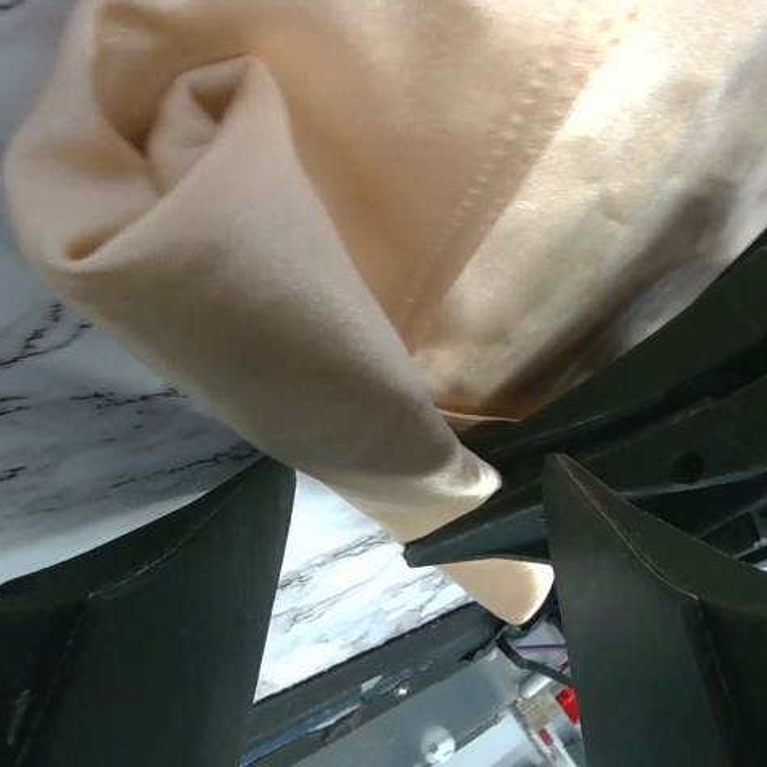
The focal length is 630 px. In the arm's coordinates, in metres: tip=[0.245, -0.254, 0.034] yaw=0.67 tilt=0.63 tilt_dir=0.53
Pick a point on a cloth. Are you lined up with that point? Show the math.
Cloth: pixel (362, 216)
Spot straight below the gripper: (416, 468)
Gap right in the picture: about 0.005 m (measured in the arm's xy plane; from this camera angle, the point appears left of the landing spot)
Gap up in the picture: about 0.058 m
Picture right, in the arm's axes = (cos(yaw), sin(yaw)) = (cos(0.67), sin(0.67)) = (0.784, 0.621)
Picture up, in the arm's axes = (-sin(yaw), cos(yaw)) = (-0.621, 0.784)
Move = gap right * picture right + gap up * picture up = 0.005 * (0.784, 0.621) + 0.058 * (-0.621, 0.784) = (-0.032, 0.049) m
New position = tip + move = (0.245, -0.254) + (-0.032, 0.049) = (0.213, -0.205) m
Distance to move = sqrt((-0.032)^2 + 0.049^2) = 0.059 m
Lined up (within 0.02 m)? 0.059 >= 0.02, so no
